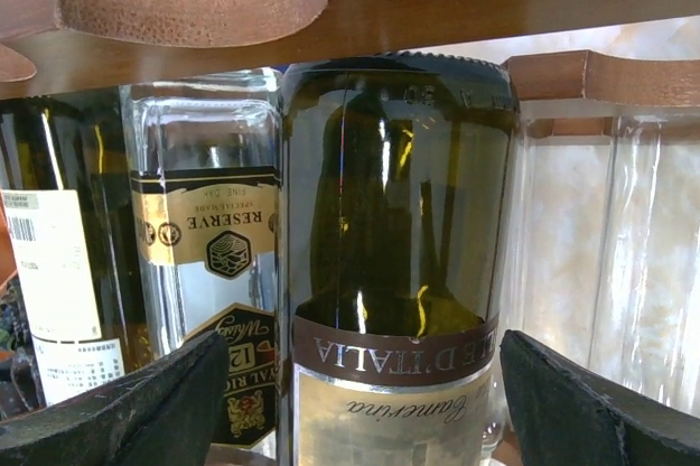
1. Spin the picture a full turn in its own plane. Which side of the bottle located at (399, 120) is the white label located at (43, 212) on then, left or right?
Left
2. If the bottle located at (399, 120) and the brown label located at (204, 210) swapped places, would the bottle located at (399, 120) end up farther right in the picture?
No
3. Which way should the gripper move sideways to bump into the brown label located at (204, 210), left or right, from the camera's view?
Left
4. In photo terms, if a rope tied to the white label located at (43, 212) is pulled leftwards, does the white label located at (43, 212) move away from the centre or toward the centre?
Away from the centre
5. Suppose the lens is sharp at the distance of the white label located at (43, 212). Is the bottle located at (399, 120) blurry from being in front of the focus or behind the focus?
In front of the focus
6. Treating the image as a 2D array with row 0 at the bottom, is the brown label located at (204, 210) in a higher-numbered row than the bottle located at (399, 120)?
No
